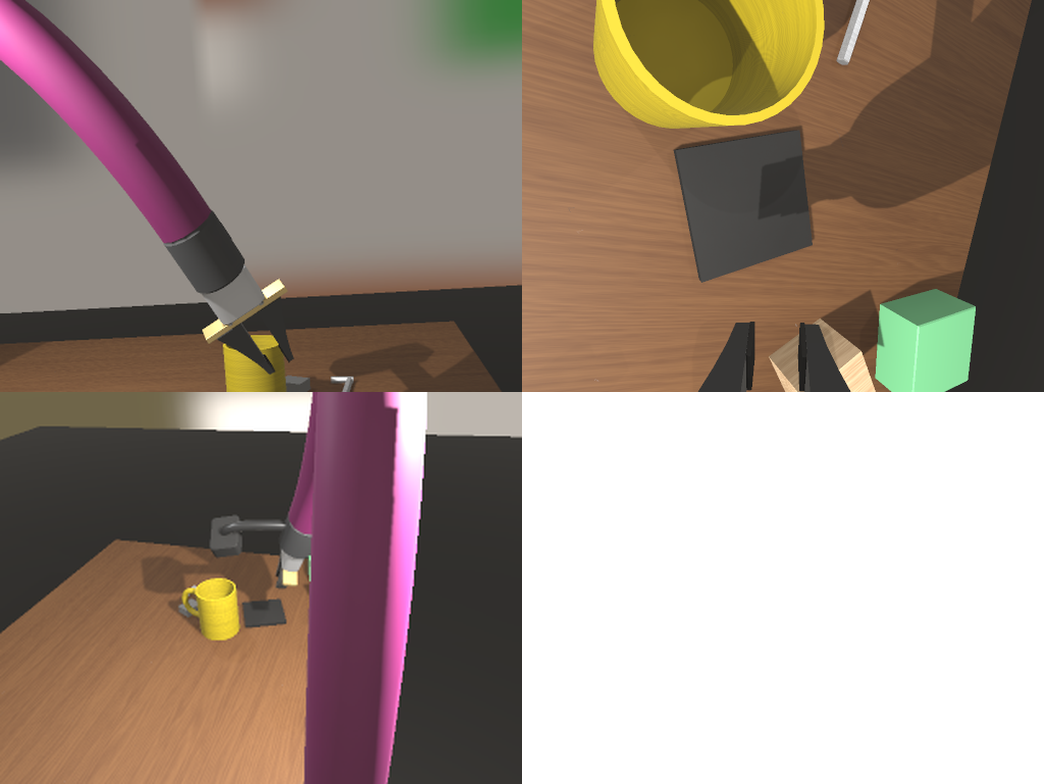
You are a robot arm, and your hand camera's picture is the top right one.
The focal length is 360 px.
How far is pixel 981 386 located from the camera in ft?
6.048

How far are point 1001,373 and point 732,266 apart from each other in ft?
7.527

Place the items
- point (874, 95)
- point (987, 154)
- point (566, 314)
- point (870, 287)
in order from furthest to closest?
point (987, 154)
point (870, 287)
point (874, 95)
point (566, 314)

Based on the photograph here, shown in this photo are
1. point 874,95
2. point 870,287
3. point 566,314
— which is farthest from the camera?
point 870,287

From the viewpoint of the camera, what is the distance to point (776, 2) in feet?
0.438

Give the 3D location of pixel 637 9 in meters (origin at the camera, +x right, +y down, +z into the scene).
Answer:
(-0.065, -0.083, 0.159)

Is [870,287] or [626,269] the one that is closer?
[626,269]

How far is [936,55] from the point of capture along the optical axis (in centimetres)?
25.8

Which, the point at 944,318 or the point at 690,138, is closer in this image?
the point at 690,138

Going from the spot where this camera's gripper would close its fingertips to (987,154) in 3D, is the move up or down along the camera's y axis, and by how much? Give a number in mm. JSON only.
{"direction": "up", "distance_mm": 85}

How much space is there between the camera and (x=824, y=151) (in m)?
0.224

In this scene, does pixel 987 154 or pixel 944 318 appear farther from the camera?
pixel 987 154

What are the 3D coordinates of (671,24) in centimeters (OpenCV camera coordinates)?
(-5.2, -8.0, 16.7)

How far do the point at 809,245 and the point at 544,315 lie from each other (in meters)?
0.142

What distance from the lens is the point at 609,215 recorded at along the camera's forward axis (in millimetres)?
171

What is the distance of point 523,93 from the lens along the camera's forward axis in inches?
5.82

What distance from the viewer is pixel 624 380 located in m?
0.186

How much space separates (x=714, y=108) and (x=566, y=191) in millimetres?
78

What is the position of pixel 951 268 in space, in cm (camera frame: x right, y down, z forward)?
(14.3, 6.2, 30.4)

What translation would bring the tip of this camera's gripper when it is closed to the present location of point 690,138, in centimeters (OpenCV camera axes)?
(-4.5, -7.9, 6.0)

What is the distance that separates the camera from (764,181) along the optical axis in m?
0.201

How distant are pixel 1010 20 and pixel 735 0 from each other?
0.256 m

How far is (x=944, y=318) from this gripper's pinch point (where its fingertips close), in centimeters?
17.4

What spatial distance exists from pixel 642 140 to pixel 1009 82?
0.300 metres

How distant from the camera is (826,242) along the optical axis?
0.236m

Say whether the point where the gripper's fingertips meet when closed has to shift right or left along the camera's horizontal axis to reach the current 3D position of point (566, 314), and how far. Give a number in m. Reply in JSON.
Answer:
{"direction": "left", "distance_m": 0.100}
